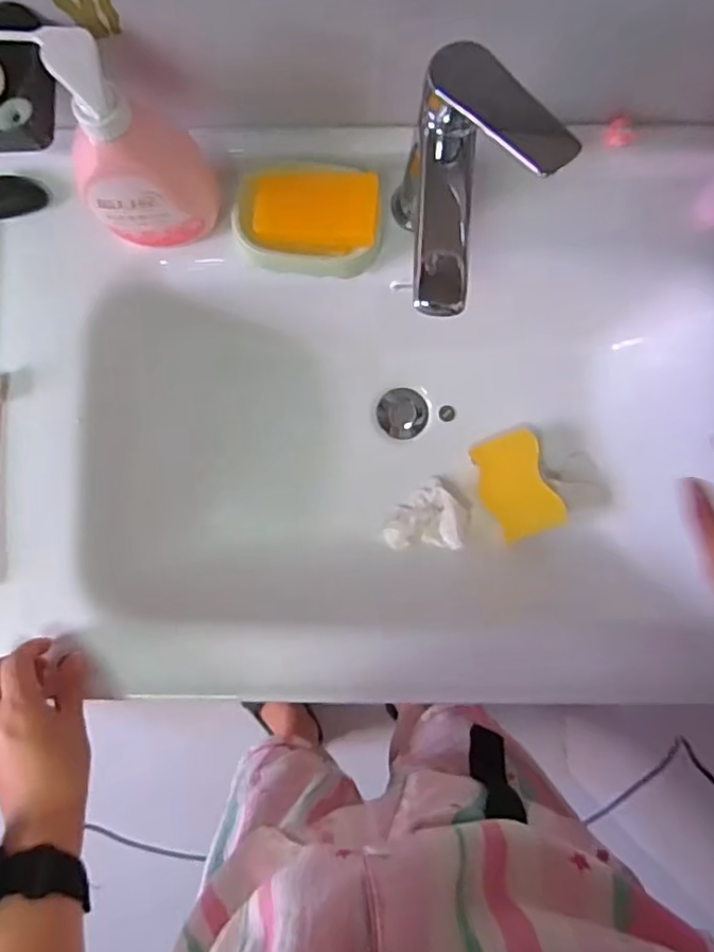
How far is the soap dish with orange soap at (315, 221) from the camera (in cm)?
54.5
